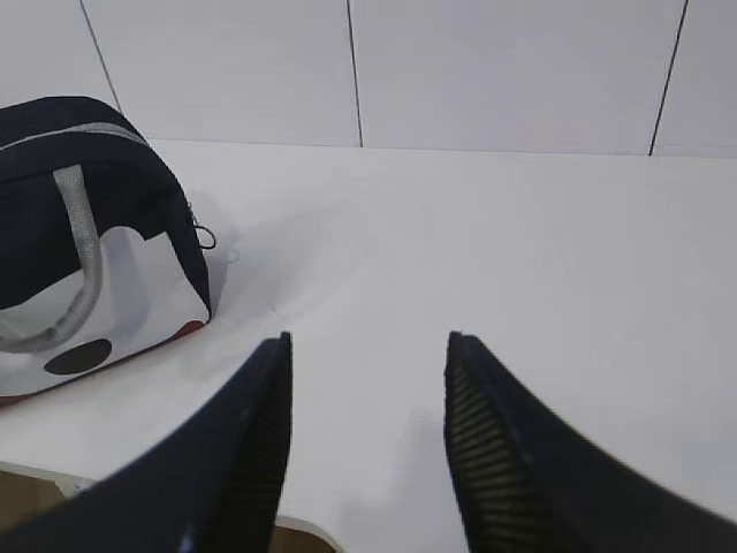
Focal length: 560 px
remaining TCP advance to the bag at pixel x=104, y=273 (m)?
0.325 m
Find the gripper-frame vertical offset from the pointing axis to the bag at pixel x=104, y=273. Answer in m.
0.134 m down
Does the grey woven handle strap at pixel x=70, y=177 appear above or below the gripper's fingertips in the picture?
Above
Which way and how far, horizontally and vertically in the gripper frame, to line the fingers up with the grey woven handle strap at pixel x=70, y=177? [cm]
20.9 cm to the left and 4.7 cm down
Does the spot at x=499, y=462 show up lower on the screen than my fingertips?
Yes
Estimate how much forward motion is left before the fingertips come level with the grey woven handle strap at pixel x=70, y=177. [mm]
306 mm
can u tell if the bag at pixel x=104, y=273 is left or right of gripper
Left
